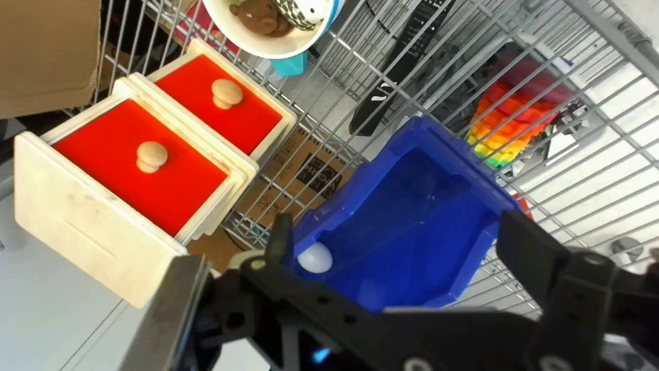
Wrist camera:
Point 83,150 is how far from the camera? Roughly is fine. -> about 12 in
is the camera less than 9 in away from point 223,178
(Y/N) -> N
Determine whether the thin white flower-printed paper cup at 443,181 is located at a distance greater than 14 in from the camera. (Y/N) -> can't see any thin white flower-printed paper cup
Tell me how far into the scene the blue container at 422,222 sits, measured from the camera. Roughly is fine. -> about 18 in
